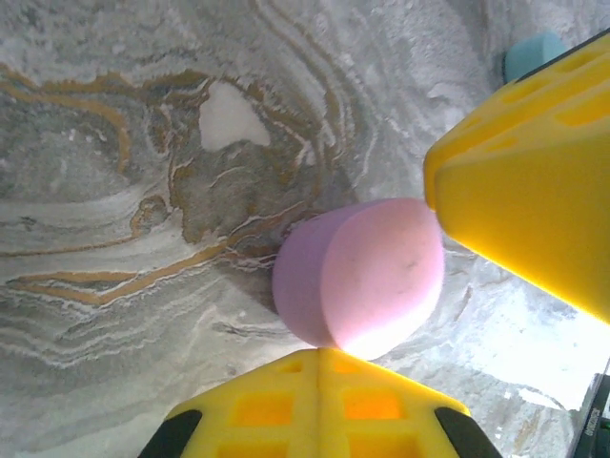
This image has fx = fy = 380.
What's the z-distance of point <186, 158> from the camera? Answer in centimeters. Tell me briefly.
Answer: From where the picture was taken, point <186, 158> is about 9.1 cm away.
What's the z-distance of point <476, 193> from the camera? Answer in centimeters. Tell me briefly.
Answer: From where the picture was taken, point <476, 193> is about 6.9 cm away.
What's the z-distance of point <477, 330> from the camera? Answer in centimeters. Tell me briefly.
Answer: From where the picture was taken, point <477, 330> is about 20.0 cm away.
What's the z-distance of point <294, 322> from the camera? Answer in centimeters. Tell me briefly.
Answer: From where the picture was taken, point <294, 322> is about 9.8 cm away.
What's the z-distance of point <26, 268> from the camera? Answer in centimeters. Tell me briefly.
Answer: From where the picture was taken, point <26, 268> is about 6.8 cm away.
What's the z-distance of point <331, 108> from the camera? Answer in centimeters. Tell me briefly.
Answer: From where the picture was taken, point <331, 108> is about 12.7 cm away.
